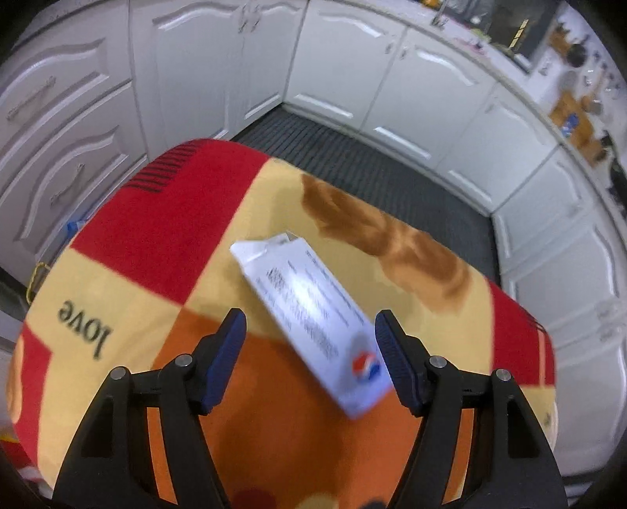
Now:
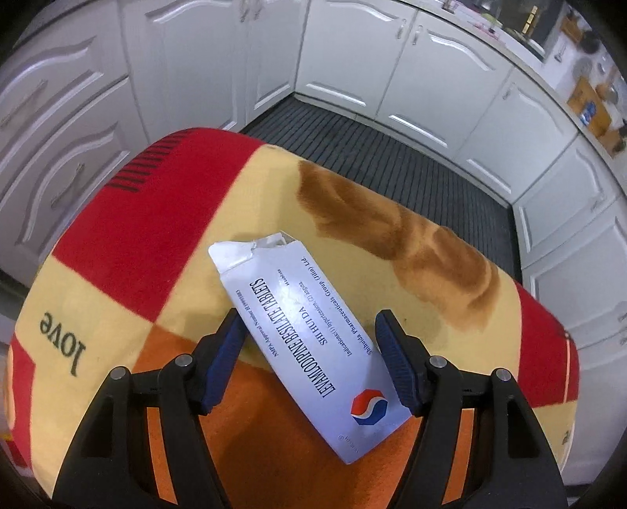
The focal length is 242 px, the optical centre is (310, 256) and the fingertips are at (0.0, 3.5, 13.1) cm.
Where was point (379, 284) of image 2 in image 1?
[368, 274]
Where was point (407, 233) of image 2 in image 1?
[391, 236]
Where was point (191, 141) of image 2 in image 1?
[206, 151]
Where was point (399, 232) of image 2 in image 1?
[384, 235]
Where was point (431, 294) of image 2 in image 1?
[411, 284]
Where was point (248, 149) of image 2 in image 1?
[258, 161]
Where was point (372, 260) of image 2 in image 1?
[362, 256]
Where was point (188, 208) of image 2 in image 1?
[208, 210]
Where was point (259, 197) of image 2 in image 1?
[270, 203]
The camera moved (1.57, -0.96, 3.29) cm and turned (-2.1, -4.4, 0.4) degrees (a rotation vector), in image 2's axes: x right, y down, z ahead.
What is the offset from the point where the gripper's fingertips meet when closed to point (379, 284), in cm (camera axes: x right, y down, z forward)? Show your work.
Match in image 1: (368, 274)
Lens distortion: small
With the camera's turn undone = (368, 274) rotated by (2.1, 4.4, -0.4) degrees = (388, 265)
Shift in y = 265 - 284 = -19 px
Pixels from centre = 265 - 256 = 9 px
Depth = (focal length * move down - pixels from centre * move ahead) / shift = (242 * (-0.96) - 9 * 3.29) / (-19) = (-232.32 - 29.61) / (-19) = -261.93 / (-19) = 13.8 cm
Right of the camera: about 4.1 cm
Down from the camera: about 1.6 cm
From the fingertips = (right, down, depth) - fingertips = (4.1, 1.6, 13.8) - (0.0, 3.5, 13.1) = (4.1, -1.9, 0.7) cm
Would the fingertips close on that exact spot? maybe
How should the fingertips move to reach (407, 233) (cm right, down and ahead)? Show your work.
Match in image 1: (391, 236)
Lens distortion: small
With the camera's turn undone = (391, 236) rotated by (2.1, 4.4, -0.4) degrees = (412, 226)
Shift in y = 226 - 233 = -7 px, too small to triangulate
Estimated depth: about 15.8 cm
Right of the camera: about 6.7 cm
Down from the camera: about -1.5 cm
From the fingertips = (right, down, depth) - fingertips = (6.7, -1.5, 15.8) - (0.0, 3.5, 13.1) = (6.7, -5.0, 2.7) cm
Would the fingertips close on that exact spot? no
